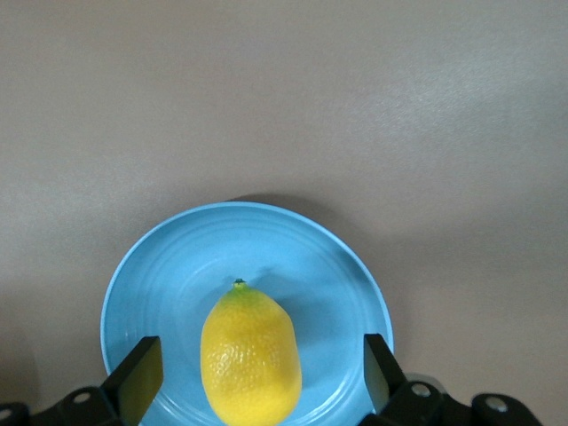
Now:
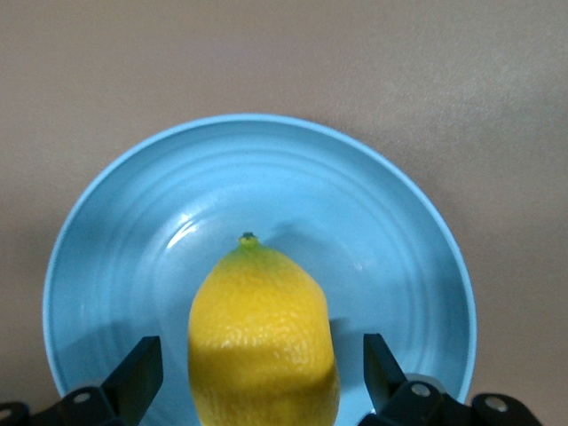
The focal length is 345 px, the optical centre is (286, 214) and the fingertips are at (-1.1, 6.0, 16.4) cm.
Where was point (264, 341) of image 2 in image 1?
[248, 354]
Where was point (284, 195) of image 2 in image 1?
[265, 248]
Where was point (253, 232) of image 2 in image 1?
[243, 278]
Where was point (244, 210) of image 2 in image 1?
[238, 258]
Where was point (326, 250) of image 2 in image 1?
[294, 284]
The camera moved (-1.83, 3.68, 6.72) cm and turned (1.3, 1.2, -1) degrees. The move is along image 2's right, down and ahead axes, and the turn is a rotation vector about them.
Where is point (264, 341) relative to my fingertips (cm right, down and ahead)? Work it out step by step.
Same point in image 1: (248, 354)
Lens distortion: small
Without the rotation = (248, 354) rotated by (-1.3, -1.2, 1) degrees = (238, 363)
Disparity in x = 238 − 264 = -26 px
Pixels from centre = 238 − 286 = -48 px
Depth = (focal length × move right − pixels from centre × move ahead) ÷ disparity = (345 × (-1.83) − (-48) × 6.72) ÷ (-26) = (-631.35 − (-322.56)) ÷ (-26) = -308.79 ÷ (-26) = 11.9 cm
Right of the camera = (x − centre x) × depth ÷ focal length = (264 − 286) × 11.9 ÷ 345 = -0.8 cm
Down from the camera = (y − centre y) × depth ÷ focal length = (341 − 214) × 11.9 ÷ 345 = 4.4 cm
From the fingertips = (right, down, depth) − fingertips = (-0.8, 4.4, 11.9) − (-1.1, 6.0, 16.4) = (0.3, -1.6, -4.5) cm
Is that point where the fingertips would close? no
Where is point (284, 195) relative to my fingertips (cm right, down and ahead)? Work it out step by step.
Same point in image 1: (265, 248)
Lens distortion: small
Without the rotation = (265, 248) rotated by (-1.3, -1.2, 1) degrees = (257, 256)
Disparity in y = 256 − 195 = 61 px
Pixels from centre = 256 − 214 = 42 px
Depth = (focal length × move down − pixels from centre × move ahead) ÷ disparity = (345 × 3.68 − 42 × 6.72) ÷ 61 = (1269.6 − 282.24) ÷ 61 = 987.36 ÷ 61 = 16.2 cm
Right of the camera = (x − centre x) × depth ÷ focal length = (284 − 286) × 16.2 ÷ 345 = -0.1 cm
Down from the camera = (y − centre y) × depth ÷ focal length = (195 − 214) × 16.2 ÷ 345 = -0.9 cm
From the fingertips = (right, down, depth) − fingertips = (-0.1, -0.9, 16.2) − (-1.1, 6.0, 16.4) = (1.0, -6.9, -0.2) cm
Is that point where the fingertips would close? no
